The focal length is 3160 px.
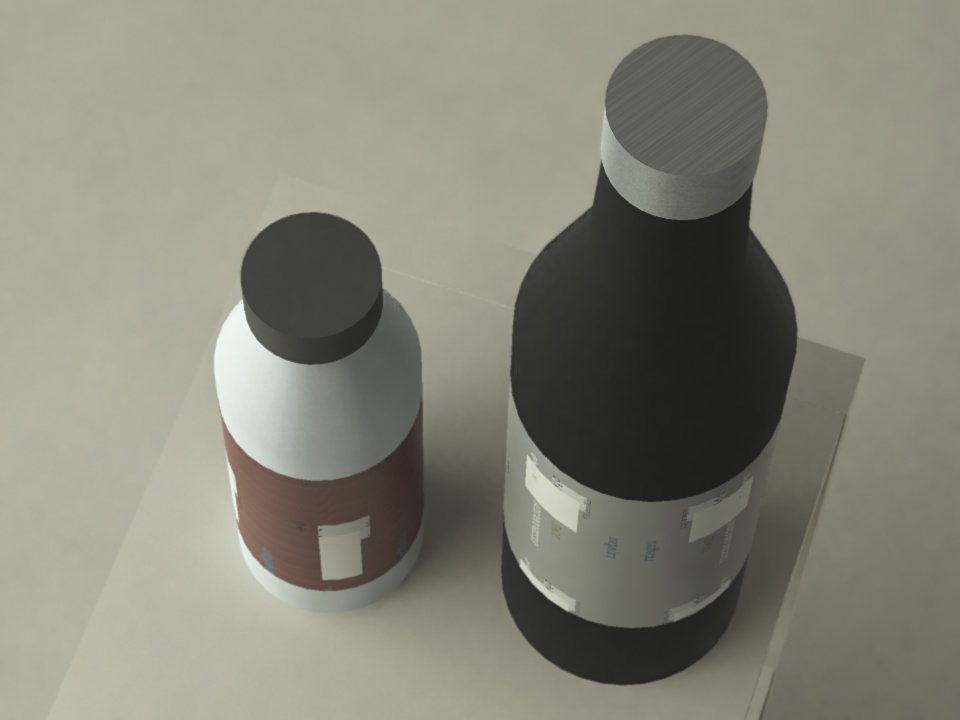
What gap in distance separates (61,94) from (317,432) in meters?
0.637

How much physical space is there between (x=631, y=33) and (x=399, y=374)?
0.642 metres

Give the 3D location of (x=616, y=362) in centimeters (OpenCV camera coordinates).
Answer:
(2.7, 0.1, 63.6)

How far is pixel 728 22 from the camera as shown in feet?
4.333

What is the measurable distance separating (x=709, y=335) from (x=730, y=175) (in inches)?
2.29

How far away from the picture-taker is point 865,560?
1.217 meters

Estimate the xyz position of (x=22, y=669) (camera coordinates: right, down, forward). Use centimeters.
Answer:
(-17.3, 11.7, 119.4)

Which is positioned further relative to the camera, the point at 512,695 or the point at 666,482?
the point at 512,695

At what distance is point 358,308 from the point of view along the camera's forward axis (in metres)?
0.666

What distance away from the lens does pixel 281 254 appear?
671 mm

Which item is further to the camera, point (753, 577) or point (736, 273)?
point (753, 577)

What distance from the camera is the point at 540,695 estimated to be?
0.776 m

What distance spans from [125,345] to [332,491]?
0.549 m

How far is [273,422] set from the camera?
2.274 ft

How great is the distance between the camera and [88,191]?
1.283 metres

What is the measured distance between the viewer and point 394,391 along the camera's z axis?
0.696 meters

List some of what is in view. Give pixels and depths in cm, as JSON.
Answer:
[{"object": "bottle", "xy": [648, 380], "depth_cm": 63.7}]

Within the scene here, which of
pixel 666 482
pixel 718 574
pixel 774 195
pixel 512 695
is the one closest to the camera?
pixel 666 482
